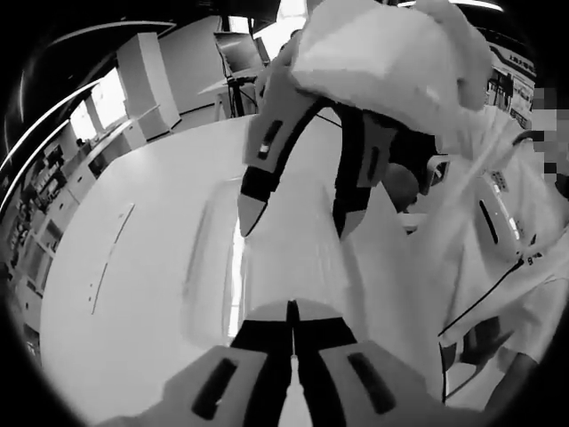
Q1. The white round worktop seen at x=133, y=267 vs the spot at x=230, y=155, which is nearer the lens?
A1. The white round worktop seen at x=133, y=267 is in front.

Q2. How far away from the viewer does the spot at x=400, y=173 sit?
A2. Approximately 679 millimetres.

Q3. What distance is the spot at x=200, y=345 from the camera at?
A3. 165 millimetres or so.

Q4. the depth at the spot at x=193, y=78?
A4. 3097 millimetres from the camera.

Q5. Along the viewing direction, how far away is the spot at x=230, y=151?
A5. 452 millimetres.

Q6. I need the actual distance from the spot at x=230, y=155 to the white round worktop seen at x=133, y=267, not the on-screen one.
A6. 341 millimetres or so.

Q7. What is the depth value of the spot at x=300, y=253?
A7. 243 millimetres or so.

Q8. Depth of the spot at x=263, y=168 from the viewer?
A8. Its depth is about 117 millimetres.

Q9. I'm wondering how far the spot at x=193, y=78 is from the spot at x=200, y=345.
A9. ~4880 millimetres

